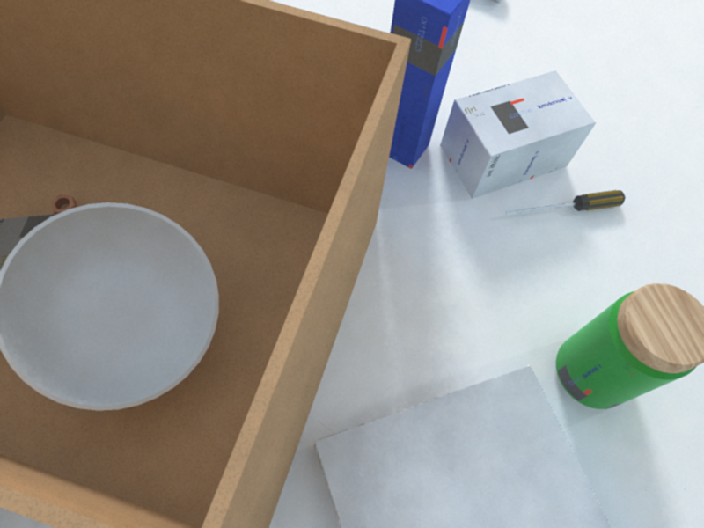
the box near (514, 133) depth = 50 cm.
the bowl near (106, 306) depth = 43 cm.
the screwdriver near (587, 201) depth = 54 cm.
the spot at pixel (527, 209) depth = 53 cm.
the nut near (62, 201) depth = 51 cm.
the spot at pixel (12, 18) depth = 42 cm.
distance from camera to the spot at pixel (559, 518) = 40 cm.
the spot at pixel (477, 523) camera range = 39 cm.
